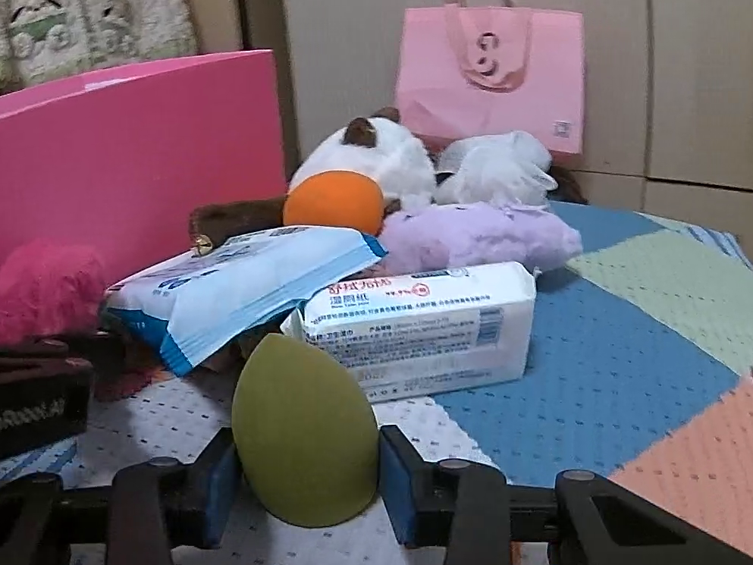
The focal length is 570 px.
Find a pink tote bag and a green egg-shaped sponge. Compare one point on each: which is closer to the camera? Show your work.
Pink tote bag: pixel (477, 70), depth ≈ 85.0 cm
Green egg-shaped sponge: pixel (305, 429), depth ≈ 12.9 cm
Comparison: 12.9 < 85.0
Answer: green egg-shaped sponge
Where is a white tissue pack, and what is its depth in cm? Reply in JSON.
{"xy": [435, 330], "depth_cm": 17.7}
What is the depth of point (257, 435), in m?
0.130
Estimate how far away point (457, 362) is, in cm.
18.7
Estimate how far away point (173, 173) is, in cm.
30.5
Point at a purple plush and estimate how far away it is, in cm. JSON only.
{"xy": [435, 237], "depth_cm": 21.0}
